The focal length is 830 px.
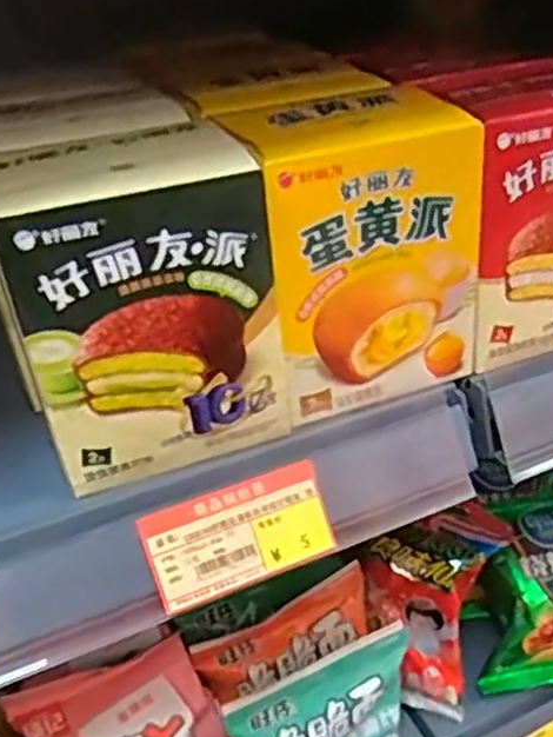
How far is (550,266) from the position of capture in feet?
1.137

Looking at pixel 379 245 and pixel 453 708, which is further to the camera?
pixel 453 708

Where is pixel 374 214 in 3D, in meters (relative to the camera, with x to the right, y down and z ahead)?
(0.036, -0.054, 0.304)

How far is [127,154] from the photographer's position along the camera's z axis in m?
0.286

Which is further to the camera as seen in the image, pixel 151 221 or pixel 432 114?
pixel 432 114

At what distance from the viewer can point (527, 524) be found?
524mm

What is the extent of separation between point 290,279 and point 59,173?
81mm

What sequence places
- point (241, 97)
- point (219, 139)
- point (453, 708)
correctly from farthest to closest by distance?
point (453, 708)
point (241, 97)
point (219, 139)

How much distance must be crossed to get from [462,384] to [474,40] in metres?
0.280

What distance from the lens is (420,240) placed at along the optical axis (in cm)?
31.6

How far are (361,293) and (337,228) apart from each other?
29 mm

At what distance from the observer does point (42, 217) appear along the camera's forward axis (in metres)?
0.259

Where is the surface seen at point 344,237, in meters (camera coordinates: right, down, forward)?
(0.025, -0.046, 0.303)

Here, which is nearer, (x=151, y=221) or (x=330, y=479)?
(x=151, y=221)

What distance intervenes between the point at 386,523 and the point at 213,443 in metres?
0.079

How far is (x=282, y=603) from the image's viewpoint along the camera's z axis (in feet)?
1.585

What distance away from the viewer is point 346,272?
310mm

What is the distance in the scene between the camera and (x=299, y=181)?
28.7 centimetres

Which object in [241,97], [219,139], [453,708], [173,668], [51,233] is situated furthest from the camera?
[453,708]

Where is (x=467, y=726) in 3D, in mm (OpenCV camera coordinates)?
(121, 228, 503)

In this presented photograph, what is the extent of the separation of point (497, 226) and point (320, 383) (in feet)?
0.303

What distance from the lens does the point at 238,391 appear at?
0.311 metres
